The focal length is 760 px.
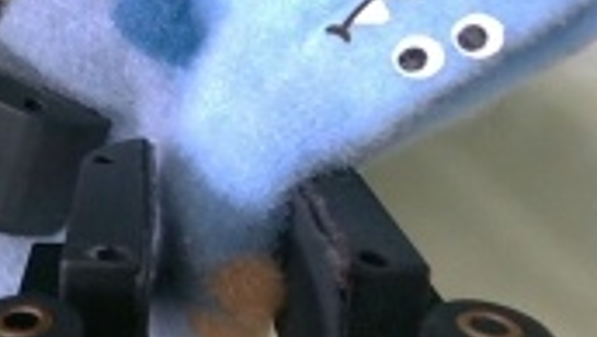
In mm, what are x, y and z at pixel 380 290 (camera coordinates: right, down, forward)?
(7, 11, 70)

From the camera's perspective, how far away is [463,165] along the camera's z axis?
19.9cm

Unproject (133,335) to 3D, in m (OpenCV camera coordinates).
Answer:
(-0.015, 0.015, 0.067)

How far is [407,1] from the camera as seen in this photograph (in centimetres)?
11.3

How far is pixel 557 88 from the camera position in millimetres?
196

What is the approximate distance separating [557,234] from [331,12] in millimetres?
95

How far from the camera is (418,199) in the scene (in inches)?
7.87

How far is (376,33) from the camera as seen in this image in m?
0.108

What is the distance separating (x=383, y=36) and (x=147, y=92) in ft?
0.123

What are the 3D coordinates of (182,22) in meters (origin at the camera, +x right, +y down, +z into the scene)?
(-0.018, -0.023, 0.118)

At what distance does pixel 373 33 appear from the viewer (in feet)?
0.353

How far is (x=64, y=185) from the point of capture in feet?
0.365

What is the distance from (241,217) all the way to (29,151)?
3.6 cm

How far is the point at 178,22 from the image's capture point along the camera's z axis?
0.118 metres

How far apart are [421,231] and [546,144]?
0.035 m

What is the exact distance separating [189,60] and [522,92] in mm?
107

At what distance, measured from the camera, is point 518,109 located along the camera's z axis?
197 mm
